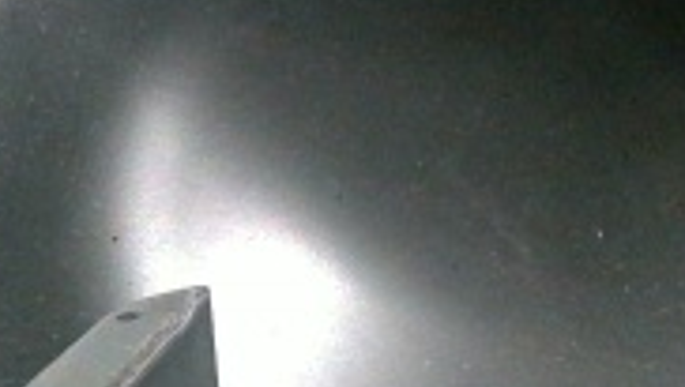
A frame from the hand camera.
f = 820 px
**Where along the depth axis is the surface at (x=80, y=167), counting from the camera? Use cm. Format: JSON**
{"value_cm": 15.8}

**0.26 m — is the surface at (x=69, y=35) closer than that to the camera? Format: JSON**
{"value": true}

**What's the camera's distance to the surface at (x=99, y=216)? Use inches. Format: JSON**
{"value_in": 6.1}

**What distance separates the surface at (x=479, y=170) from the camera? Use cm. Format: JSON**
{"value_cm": 17.7}

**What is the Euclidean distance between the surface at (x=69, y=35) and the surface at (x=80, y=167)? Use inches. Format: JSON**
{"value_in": 1.1}

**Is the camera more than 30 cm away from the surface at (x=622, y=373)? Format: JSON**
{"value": false}

